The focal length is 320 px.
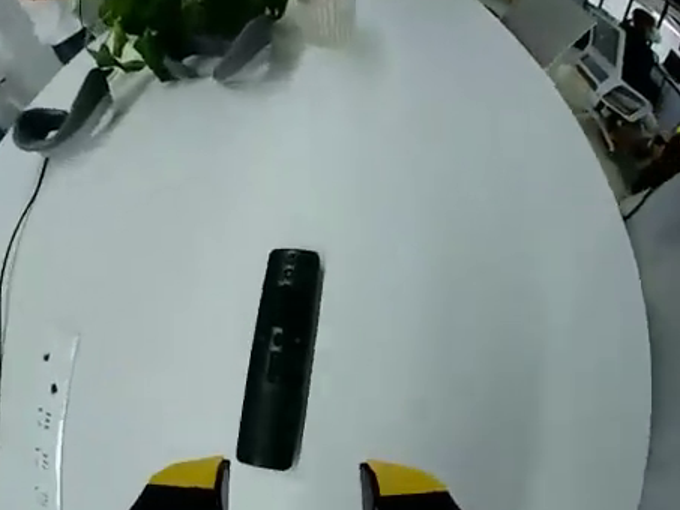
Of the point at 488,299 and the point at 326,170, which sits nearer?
the point at 488,299

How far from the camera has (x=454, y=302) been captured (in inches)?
9.11

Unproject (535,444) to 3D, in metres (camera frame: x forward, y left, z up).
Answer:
(0.181, -0.161, -0.138)

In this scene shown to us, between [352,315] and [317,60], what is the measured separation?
35.1cm

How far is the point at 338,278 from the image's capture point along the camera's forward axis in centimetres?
23.7

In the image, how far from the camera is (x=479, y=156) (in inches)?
11.90

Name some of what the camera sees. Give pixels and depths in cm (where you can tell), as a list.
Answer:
- thin black cable [0,323]
- white oval table [449,218]: 26.5 cm
- white power strip [51,435]: 16.2 cm

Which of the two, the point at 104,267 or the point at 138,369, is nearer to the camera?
the point at 138,369

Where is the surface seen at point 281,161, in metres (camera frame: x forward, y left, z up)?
(0.289, 0.053, 0.090)

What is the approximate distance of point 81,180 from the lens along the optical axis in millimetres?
291

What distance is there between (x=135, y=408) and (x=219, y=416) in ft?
0.241

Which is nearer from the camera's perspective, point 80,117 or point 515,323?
point 515,323

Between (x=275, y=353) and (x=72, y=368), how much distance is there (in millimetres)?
197

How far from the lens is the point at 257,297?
229 millimetres

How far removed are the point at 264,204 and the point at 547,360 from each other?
27.4cm

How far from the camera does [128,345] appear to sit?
20.7 cm

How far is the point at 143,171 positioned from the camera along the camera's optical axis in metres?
0.289

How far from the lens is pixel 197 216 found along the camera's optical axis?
261 mm
